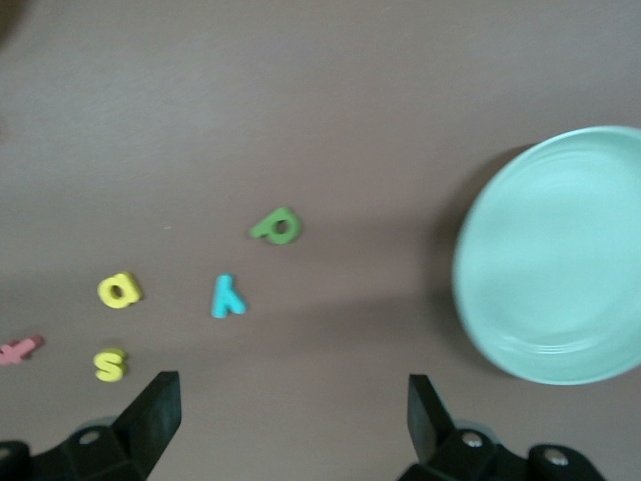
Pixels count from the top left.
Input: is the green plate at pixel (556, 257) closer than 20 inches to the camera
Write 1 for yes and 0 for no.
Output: 1
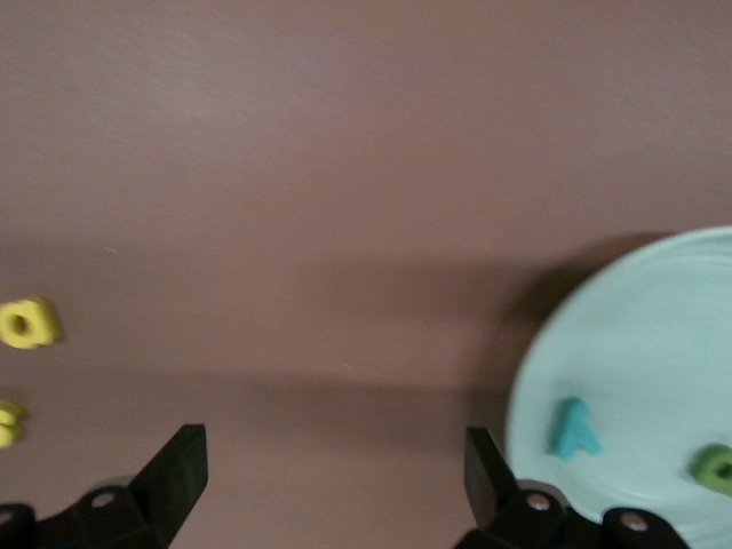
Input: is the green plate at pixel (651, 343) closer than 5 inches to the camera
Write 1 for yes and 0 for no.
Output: 0
